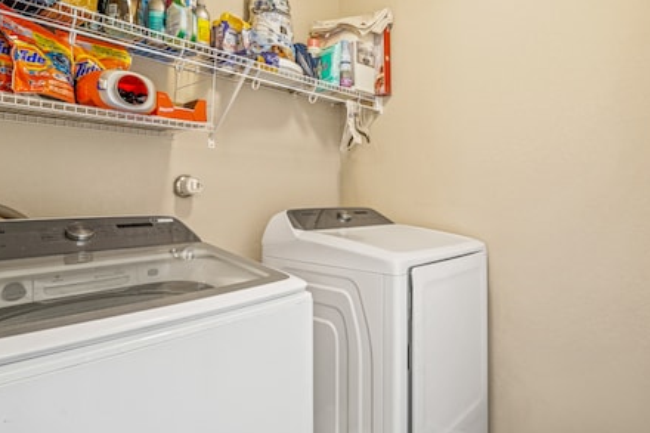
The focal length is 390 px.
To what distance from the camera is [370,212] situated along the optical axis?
6.88 ft

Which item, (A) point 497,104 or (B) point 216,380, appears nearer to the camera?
(B) point 216,380

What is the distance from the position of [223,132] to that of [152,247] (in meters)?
0.76

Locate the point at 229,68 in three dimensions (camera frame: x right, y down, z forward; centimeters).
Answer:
(-40, -64, 169)

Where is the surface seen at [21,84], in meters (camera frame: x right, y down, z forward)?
(-0.85, -0.38, 1.16)

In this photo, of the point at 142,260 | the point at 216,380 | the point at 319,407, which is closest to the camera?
the point at 216,380

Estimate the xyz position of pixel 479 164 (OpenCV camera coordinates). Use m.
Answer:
(0.76, -0.26, 1.82)

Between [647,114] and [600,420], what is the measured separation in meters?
1.22

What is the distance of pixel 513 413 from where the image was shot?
176 cm

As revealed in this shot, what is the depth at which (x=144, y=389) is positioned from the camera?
0.76m

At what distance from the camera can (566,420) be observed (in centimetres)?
160

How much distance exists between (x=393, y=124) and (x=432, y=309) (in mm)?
1144

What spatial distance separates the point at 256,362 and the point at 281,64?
1.34 meters

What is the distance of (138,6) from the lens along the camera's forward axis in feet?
4.72

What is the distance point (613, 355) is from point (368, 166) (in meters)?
1.49

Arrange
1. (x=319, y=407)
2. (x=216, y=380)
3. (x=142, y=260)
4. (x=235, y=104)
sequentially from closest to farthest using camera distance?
1. (x=216, y=380)
2. (x=142, y=260)
3. (x=319, y=407)
4. (x=235, y=104)

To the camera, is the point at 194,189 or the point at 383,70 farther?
the point at 383,70

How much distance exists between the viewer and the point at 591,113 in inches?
57.6

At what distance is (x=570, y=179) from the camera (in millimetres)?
1535

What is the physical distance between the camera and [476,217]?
184cm

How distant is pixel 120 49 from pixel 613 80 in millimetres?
1883

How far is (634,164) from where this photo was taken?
137 centimetres
